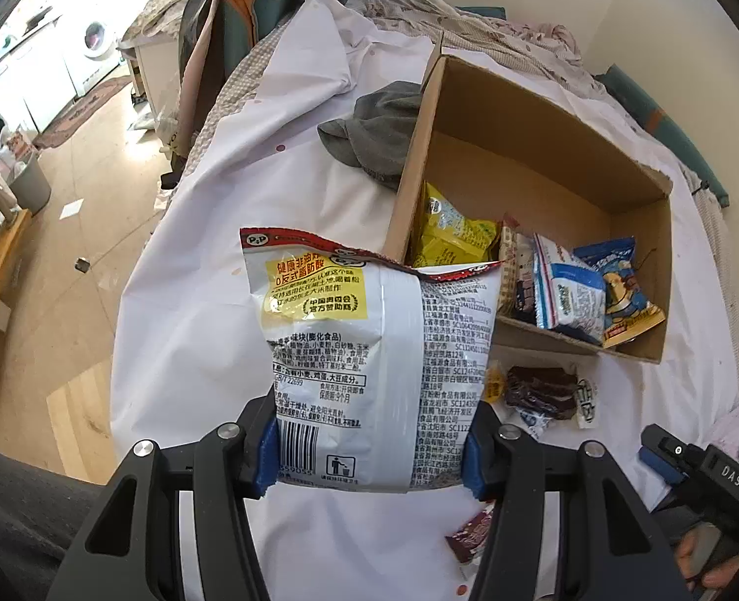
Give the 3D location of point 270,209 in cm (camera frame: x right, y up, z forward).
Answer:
(-9.3, 8.5, 26.5)

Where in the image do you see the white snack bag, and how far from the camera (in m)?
(366, 354), 0.081 m

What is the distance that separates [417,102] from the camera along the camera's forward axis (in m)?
0.309

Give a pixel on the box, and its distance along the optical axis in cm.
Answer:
(553, 136), 21.2 cm

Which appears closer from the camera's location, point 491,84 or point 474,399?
point 474,399

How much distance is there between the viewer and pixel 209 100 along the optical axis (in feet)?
1.288

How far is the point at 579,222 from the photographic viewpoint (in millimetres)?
282

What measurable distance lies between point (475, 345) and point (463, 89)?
224 millimetres

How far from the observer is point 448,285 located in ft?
0.295

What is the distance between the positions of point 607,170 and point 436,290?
286mm

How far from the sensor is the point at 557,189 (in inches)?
11.03

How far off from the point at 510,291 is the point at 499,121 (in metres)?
0.157

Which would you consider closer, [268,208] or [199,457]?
[199,457]

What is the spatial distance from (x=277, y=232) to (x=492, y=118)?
0.785 ft

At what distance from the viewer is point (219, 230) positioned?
0.252m

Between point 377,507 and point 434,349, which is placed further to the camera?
point 377,507

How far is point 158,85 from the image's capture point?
19.56 inches

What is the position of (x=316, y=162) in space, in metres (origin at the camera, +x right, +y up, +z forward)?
(-0.055, 0.145, 0.295)

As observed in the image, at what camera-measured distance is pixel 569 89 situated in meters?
0.595
